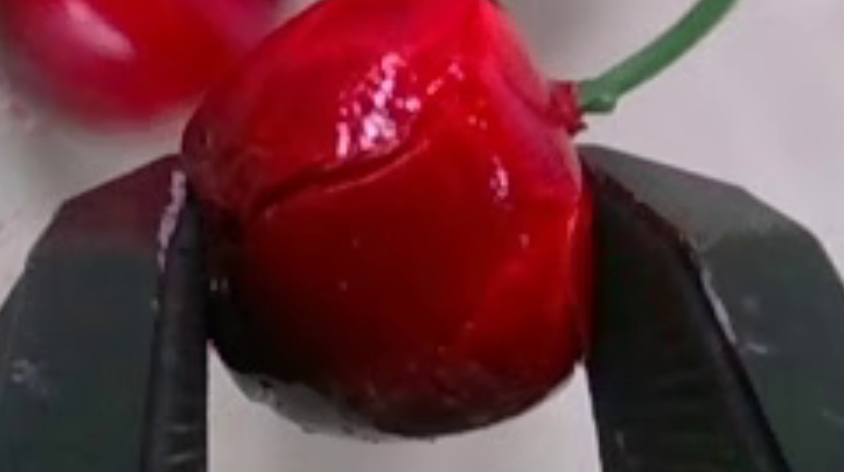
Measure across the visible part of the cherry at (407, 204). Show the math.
True size: about 2.5 cm
Opposite edges: (206, 237), (583, 176)
Size in pixels = sqrt((583 - 206)^2 + (237 - 176)^2) = 382 px
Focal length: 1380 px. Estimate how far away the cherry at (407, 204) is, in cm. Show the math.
Depth = focal length * true size / size in pixels = 1380 * 2.5 / 382 = 9.0 cm
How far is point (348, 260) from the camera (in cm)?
8.6
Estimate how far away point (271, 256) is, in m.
0.09
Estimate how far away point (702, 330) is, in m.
0.07
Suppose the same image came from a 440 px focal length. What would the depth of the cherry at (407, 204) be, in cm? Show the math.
Depth = focal length * true size / size in pixels = 440 * 2.5 / 382 = 2.9 cm
